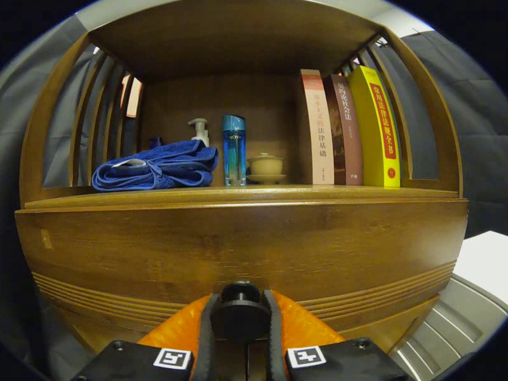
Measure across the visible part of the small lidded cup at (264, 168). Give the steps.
Actual size ≈ 7.5 cm
Edges: (248, 168), (282, 169)
Size in the image = √((282 - 248)² + (169 - 168)²) = 34 px
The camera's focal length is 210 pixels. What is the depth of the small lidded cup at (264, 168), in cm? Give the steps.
Distance = focal length × actual size / size in the image = 210 × 7.5 / 34 = 46.3 cm
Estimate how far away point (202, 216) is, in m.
0.140
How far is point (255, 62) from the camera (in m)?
0.401
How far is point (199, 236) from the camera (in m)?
0.143
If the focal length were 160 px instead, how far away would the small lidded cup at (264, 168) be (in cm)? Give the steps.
Distance = focal length × actual size / size in the image = 160 × 7.5 / 34 = 35.3 cm
